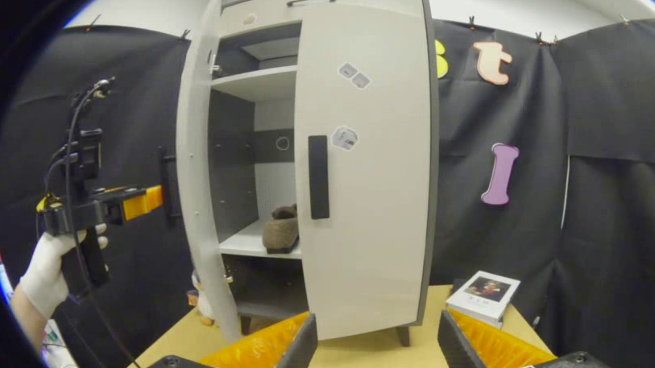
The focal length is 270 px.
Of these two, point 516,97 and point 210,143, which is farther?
point 516,97

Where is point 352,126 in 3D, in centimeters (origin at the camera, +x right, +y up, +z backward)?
(4.1, 11.6, -44.1)

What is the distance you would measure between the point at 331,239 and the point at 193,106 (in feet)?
1.390

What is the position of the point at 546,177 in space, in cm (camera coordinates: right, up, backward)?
(96.4, 7.2, -84.3)

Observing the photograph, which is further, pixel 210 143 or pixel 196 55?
pixel 210 143

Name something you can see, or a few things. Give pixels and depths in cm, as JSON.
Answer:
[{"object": "shoe", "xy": [280, 229], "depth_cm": 53.6}]

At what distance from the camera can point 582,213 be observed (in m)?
0.688

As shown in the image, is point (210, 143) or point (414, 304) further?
point (210, 143)

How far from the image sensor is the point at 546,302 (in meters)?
0.826

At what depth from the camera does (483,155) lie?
0.934m

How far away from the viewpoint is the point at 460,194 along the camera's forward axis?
38.12 inches

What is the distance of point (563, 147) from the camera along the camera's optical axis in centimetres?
80.2

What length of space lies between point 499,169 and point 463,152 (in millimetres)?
187

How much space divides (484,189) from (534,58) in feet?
2.787

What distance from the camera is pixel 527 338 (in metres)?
0.438

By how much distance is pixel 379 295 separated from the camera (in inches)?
19.14

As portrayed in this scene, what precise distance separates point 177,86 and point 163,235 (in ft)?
2.814

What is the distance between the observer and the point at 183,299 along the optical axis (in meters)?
1.115
